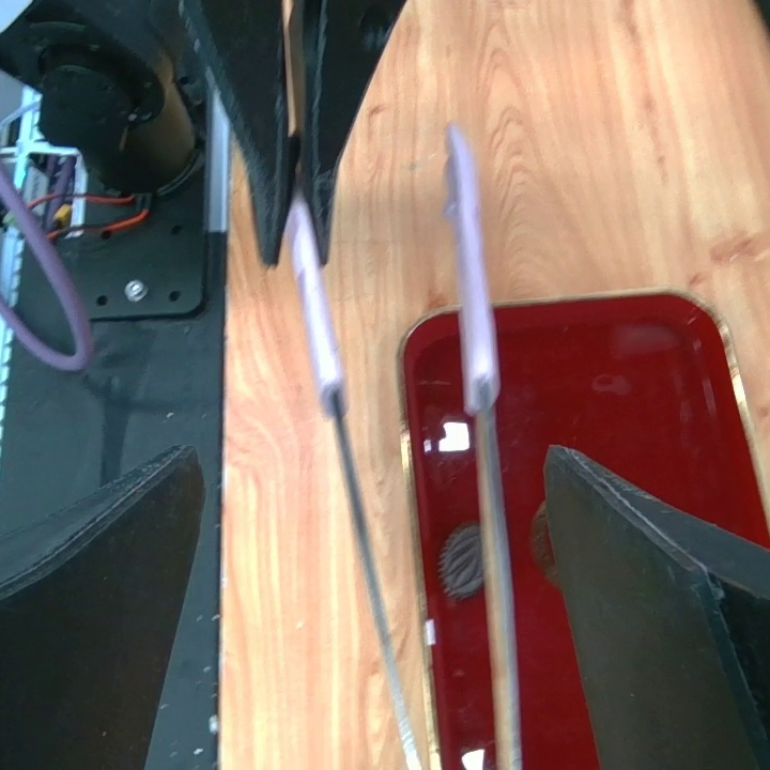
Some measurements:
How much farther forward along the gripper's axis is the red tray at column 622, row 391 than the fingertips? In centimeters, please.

14.1 centimeters

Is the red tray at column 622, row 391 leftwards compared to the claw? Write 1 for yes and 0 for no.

0

